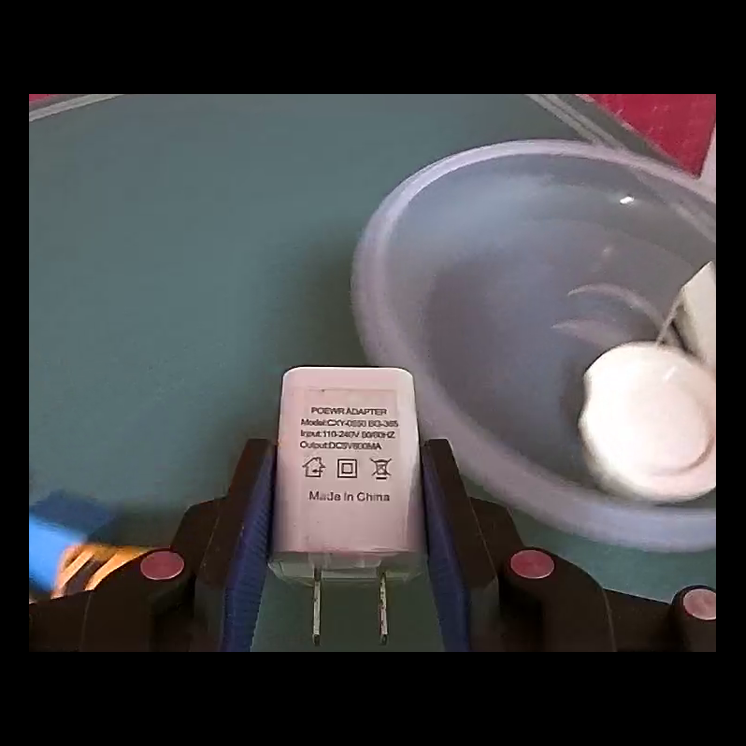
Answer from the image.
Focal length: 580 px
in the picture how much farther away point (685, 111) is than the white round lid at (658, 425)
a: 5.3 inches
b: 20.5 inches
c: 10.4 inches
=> b
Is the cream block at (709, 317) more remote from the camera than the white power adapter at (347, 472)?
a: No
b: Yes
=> b
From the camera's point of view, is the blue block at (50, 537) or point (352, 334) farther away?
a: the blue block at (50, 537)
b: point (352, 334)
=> b
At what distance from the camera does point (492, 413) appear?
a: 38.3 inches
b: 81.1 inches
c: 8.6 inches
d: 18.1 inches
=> c
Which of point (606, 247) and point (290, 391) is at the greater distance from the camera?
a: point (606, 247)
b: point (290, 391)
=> a
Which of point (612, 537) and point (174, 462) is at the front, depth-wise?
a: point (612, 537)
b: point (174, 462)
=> a
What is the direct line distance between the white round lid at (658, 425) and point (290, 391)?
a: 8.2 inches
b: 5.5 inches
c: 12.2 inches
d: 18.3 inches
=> b
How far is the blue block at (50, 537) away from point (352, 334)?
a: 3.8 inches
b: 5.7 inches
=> b
